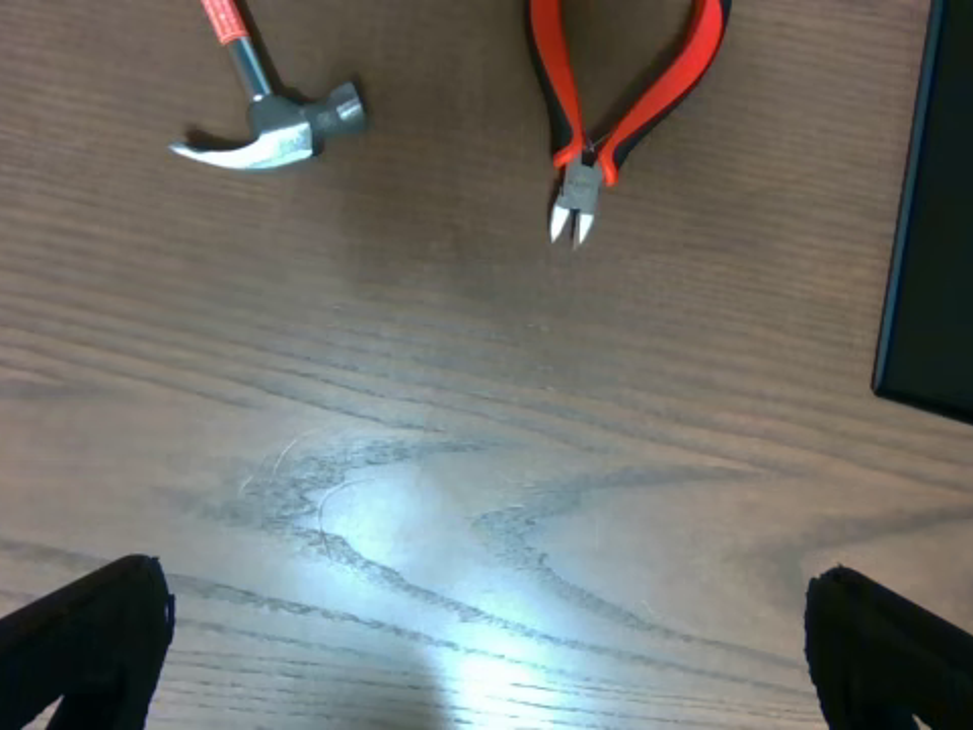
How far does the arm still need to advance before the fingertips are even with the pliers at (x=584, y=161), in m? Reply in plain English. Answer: In the gripper's forward direction, the gap from the tips to the pliers at (x=584, y=161) measures 0.172 metres.
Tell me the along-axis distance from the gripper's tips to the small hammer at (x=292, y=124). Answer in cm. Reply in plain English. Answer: The forward distance from the fingertips along the approach axis to the small hammer at (x=292, y=124) is 16.4 centimetres.
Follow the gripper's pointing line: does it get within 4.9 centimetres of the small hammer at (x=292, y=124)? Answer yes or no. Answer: No
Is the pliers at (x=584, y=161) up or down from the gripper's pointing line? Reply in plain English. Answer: To aim directly at the pliers at (x=584, y=161), the end effector must shift, in its own frame, up.
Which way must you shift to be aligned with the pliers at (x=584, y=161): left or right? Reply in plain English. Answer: Compared with the jaws, the pliers at (x=584, y=161) is off to the right.
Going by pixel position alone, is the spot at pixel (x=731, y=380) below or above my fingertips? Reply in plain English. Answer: In the shot, the spot at pixel (x=731, y=380) is above the fingertips.
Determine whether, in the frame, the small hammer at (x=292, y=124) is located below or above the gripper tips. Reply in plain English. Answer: In the frame, the small hammer at (x=292, y=124) is above the gripper tips.
